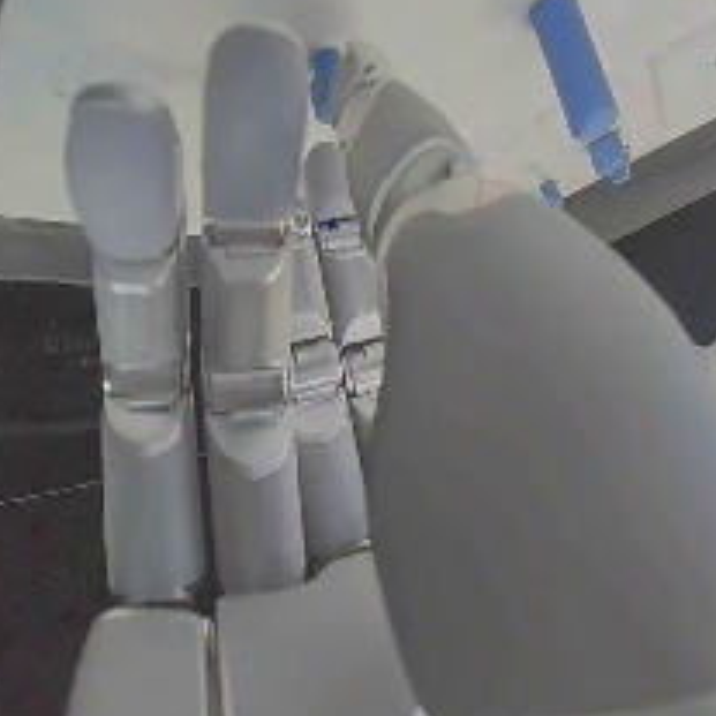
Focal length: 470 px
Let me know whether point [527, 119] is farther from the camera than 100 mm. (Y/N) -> Y
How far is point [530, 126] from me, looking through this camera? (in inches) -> approx. 8.8 in
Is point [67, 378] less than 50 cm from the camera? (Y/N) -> N
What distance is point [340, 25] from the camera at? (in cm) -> approx. 13.4 cm
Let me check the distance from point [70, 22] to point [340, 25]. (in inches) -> approx. 3.3 in
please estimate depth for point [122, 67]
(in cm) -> approx. 12.7 cm
